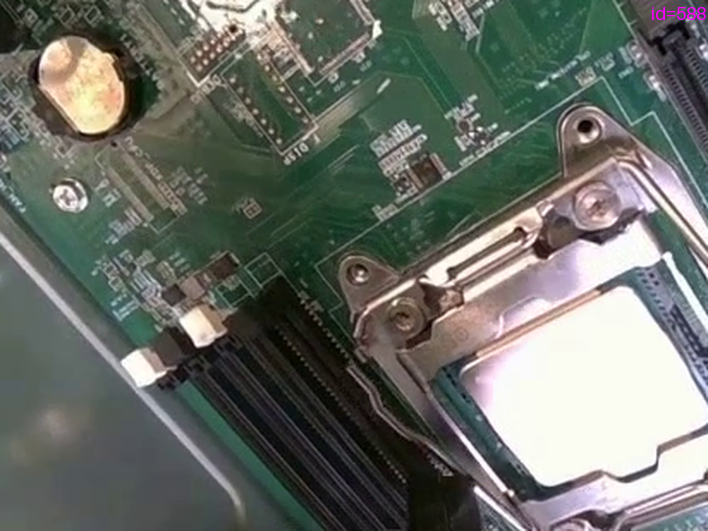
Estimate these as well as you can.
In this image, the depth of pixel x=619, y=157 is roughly 0.12 metres.
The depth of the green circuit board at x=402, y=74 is 0.13 metres.
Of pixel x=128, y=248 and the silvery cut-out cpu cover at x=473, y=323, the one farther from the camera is pixel x=128, y=248.
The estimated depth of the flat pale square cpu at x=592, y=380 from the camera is 0.14 metres.
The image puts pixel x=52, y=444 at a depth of 0.14 metres.
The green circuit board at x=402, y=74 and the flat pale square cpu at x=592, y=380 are 0.07 metres apart.
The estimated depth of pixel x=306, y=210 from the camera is 0.15 metres.
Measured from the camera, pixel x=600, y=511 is 0.15 metres away.
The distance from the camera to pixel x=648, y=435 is 0.14 metres.
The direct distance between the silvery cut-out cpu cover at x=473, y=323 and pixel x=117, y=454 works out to 0.09 metres.
